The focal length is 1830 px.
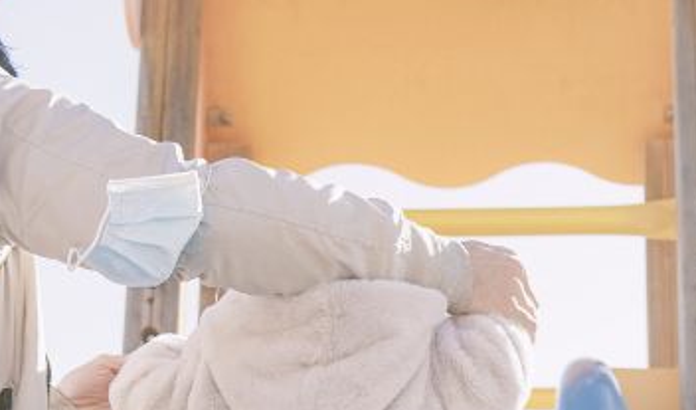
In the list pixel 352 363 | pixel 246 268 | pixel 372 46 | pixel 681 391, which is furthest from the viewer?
pixel 372 46

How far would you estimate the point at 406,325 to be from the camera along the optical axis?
250cm

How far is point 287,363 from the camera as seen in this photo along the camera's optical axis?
8.17 ft

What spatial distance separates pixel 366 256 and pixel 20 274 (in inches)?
15.7

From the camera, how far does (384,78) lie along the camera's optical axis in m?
5.42

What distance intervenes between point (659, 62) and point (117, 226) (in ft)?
12.1

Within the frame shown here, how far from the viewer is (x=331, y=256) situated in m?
2.06

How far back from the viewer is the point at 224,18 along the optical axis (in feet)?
16.7

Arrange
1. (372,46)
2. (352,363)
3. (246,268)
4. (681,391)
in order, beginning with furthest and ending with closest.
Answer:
(372,46) → (681,391) → (352,363) → (246,268)

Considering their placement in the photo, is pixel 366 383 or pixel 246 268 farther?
pixel 366 383

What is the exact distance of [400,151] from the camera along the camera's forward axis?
225 inches

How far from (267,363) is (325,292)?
0.13 m

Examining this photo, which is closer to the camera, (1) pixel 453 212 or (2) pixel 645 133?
(1) pixel 453 212

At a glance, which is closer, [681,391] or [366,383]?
[366,383]

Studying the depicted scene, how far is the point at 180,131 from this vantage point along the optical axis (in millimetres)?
4365

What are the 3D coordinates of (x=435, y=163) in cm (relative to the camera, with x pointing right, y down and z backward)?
(28, -13, -576)

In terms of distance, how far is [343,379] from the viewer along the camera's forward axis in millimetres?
2470

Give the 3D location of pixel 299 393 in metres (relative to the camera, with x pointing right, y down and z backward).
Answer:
(-0.07, 0.26, -2.48)

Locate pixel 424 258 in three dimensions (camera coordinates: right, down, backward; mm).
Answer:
(97, 68, -2327)

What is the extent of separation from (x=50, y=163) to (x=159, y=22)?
2718 mm

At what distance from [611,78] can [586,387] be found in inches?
76.4

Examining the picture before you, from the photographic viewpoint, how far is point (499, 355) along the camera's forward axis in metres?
2.55

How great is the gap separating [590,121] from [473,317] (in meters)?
3.01
